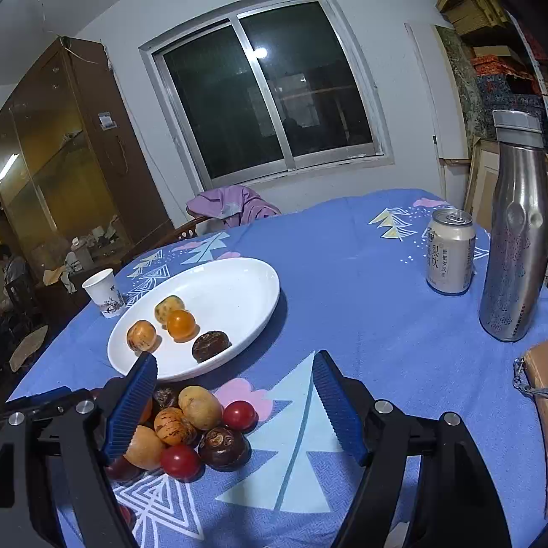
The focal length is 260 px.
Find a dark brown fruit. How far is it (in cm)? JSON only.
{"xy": [212, 343], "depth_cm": 27.1}
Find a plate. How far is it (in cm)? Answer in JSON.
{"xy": [230, 295], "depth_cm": 39.2}
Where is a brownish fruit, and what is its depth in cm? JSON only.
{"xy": [174, 428], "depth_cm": 18.9}
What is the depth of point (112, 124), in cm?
111.7
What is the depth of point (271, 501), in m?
0.139
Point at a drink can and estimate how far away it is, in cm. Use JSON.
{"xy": [450, 235], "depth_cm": 20.3}
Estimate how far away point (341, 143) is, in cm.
122.7
